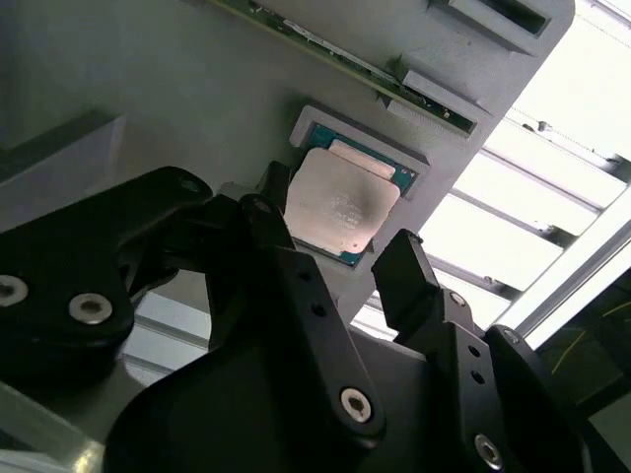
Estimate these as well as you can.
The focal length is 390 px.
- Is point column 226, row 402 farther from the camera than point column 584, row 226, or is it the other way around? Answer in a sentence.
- Point column 584, row 226 lies farther out.
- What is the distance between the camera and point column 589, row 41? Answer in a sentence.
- It's roughly 149 mm from the lens.
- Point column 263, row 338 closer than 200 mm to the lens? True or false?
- true
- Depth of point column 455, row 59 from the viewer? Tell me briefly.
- About 147 mm from the camera.
